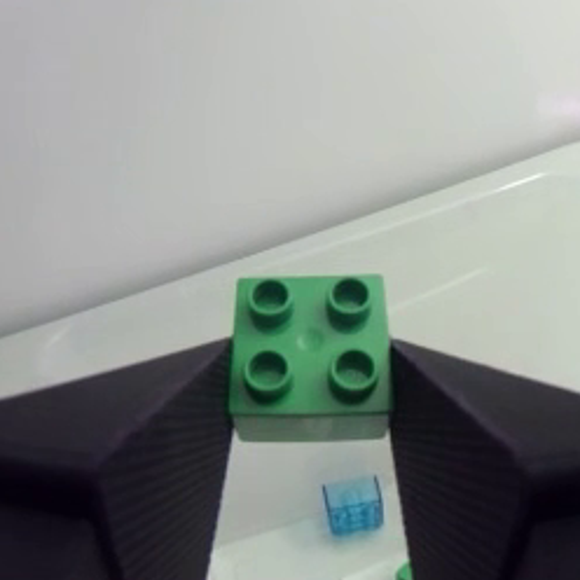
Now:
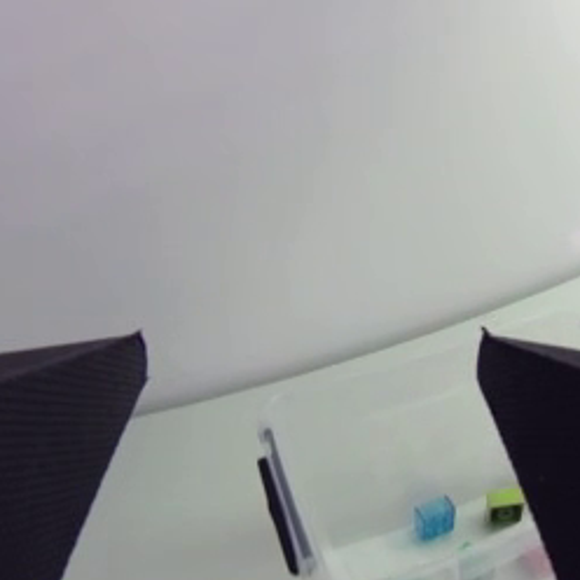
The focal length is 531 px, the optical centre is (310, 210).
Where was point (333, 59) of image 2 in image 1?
out of view
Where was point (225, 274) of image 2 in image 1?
[74, 145]
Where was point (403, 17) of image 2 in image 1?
out of view
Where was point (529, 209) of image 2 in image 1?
[486, 63]
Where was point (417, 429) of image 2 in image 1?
hidden
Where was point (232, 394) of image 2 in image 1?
[101, 307]
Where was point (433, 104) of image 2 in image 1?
out of view
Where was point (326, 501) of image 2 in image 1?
hidden
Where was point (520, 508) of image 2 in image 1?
hidden
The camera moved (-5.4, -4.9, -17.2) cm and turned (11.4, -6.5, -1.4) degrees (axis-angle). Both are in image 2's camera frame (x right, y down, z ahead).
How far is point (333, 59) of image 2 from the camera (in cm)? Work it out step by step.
Match in image 1: out of view, so can't triangulate
Estimated depth ≈ 59.6 cm
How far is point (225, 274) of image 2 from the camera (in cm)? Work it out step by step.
Match in image 1: (74, 145)
Lens distortion: too large to triangulate
Estimated depth ≈ 62.5 cm
